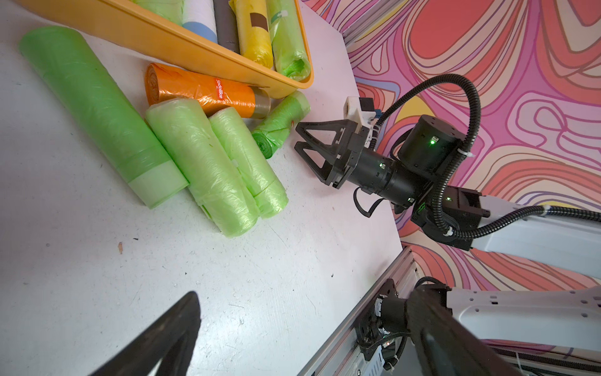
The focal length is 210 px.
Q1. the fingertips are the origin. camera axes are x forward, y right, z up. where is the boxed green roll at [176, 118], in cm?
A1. 10.4, -11.9, 11.0

